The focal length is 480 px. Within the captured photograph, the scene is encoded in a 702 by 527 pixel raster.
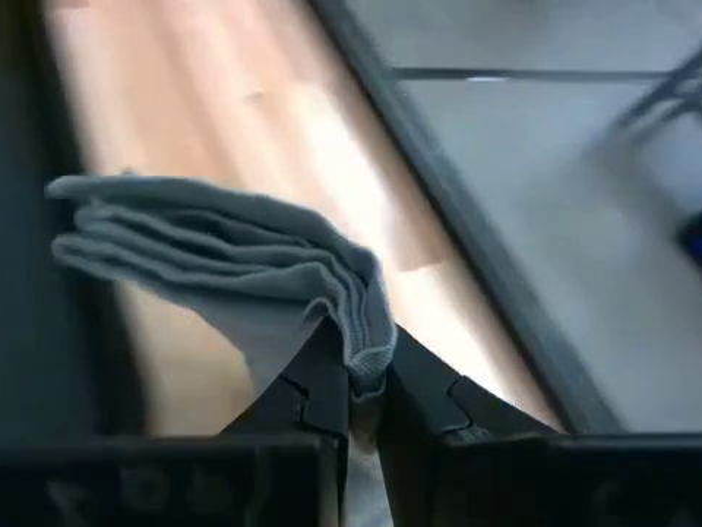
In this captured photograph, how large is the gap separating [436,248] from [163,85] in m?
0.22

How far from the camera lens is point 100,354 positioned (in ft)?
0.69

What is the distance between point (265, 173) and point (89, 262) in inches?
7.77

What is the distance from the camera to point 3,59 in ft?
0.89

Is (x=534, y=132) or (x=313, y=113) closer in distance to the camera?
(x=313, y=113)

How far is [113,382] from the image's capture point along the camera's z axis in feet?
0.68

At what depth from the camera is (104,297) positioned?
0.23 m

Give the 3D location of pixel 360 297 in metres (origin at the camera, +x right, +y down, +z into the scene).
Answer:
(0.002, 0.008, 0.107)

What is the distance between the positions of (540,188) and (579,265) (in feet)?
1.31

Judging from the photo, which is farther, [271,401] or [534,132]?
[534,132]

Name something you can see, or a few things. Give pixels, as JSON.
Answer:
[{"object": "folded grey cloth", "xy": [221, 265]}]

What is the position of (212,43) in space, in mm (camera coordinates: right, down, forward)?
(-108, -172, 364)

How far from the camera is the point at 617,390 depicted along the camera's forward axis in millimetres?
1748

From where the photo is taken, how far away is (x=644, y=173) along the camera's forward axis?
8.711 feet

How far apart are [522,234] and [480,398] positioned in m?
2.02

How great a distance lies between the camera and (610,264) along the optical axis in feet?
6.94

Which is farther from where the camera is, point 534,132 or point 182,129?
point 534,132

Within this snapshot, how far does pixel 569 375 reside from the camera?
12.10 inches
